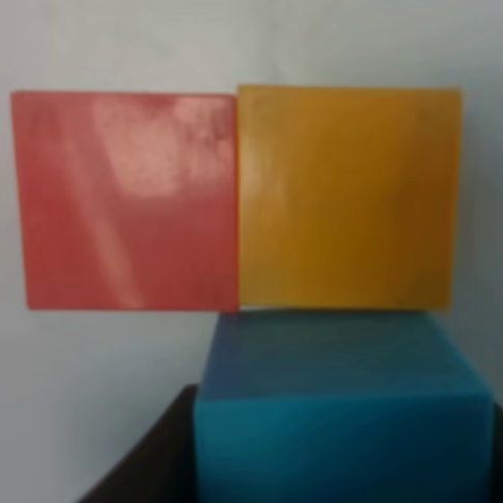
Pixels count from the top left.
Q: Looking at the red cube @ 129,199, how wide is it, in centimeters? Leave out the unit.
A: 4.1
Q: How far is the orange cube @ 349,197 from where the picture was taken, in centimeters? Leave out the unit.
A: 12.1
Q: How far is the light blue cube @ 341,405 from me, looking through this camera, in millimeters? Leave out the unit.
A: 101
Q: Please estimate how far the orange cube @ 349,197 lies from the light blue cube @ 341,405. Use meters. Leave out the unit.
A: 0.040
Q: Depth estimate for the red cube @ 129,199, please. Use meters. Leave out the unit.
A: 0.123
